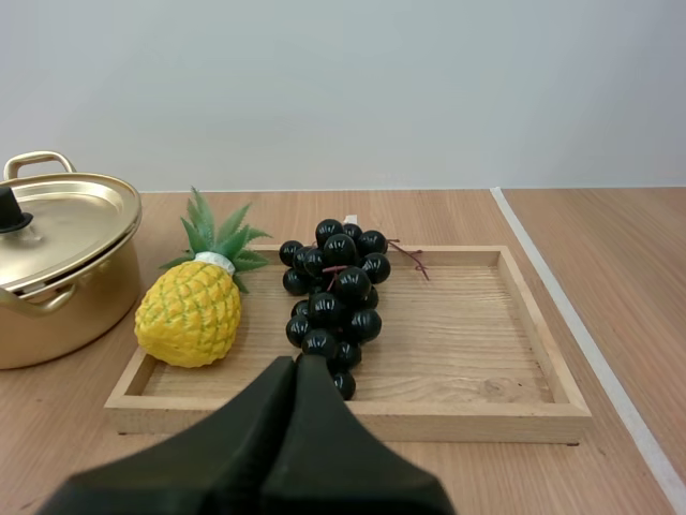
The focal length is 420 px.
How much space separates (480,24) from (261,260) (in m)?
0.293

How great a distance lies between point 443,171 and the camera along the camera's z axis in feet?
1.530

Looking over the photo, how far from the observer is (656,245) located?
0.379 m

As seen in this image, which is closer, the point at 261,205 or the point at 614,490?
the point at 614,490

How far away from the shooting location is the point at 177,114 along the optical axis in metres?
0.436

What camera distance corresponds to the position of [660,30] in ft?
1.243

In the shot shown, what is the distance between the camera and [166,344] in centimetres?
23.8

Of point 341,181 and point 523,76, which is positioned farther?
point 341,181

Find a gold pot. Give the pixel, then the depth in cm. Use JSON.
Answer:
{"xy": [54, 274], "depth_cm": 24.2}

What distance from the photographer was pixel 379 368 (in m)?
0.264

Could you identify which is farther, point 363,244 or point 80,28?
point 80,28

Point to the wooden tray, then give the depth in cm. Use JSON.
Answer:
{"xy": [450, 348], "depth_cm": 27.6}

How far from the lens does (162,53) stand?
1.313ft

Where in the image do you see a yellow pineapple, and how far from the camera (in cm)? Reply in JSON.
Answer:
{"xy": [194, 306], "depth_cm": 23.6}

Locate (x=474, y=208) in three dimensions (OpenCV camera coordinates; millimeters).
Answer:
(134, -56, 442)

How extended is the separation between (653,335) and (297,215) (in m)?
0.324

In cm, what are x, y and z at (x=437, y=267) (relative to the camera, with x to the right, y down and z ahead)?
(7.5, 0.5, 34.6)

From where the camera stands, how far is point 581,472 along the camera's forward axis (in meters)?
0.214

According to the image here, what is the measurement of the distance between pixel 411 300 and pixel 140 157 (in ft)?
1.157
